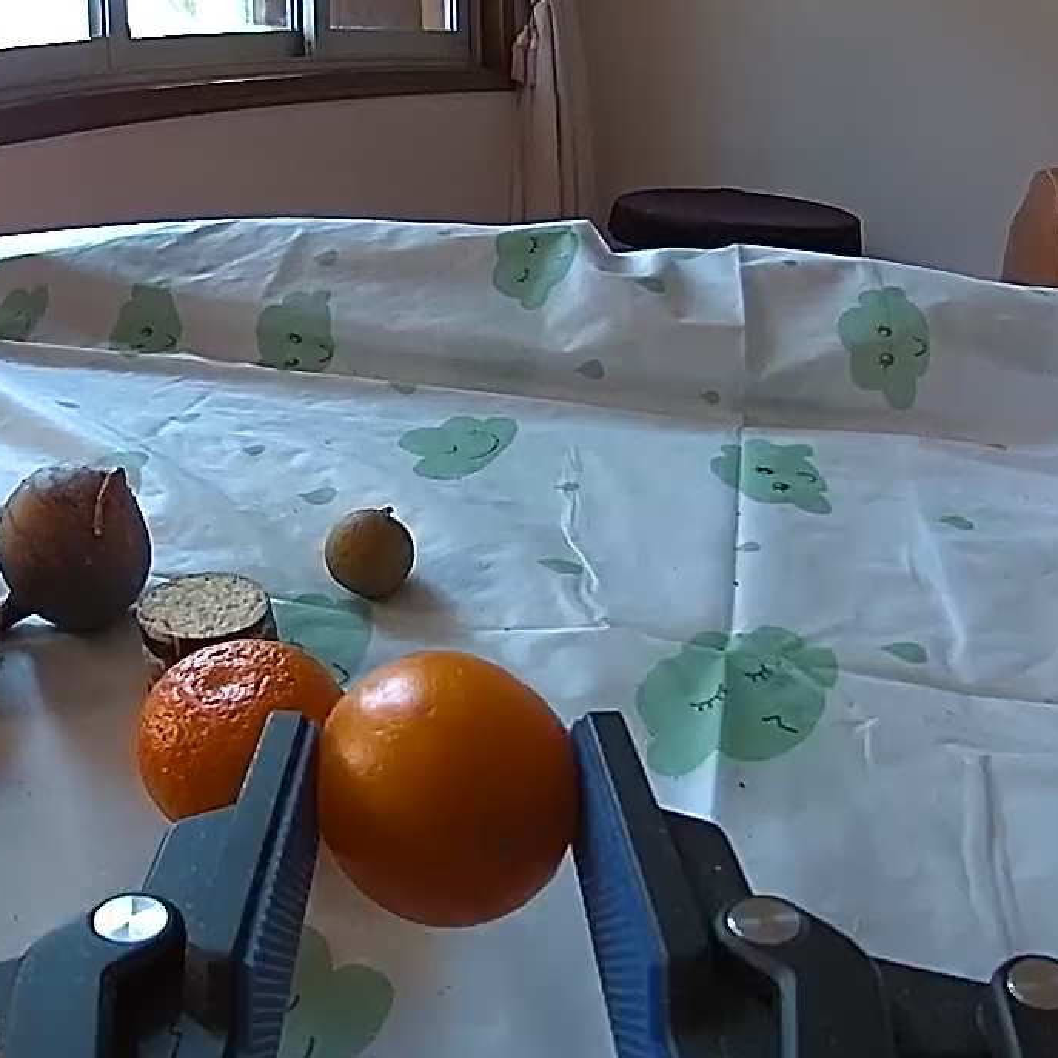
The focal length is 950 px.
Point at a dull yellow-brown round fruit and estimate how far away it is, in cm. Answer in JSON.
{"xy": [368, 549], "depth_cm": 27.3}
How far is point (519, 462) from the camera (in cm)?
36.4
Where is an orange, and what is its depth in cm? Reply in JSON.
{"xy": [445, 784], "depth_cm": 10.4}
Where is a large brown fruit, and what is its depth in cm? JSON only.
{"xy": [70, 535], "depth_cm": 24.3}
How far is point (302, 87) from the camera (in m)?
1.781
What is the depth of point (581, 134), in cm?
237.2
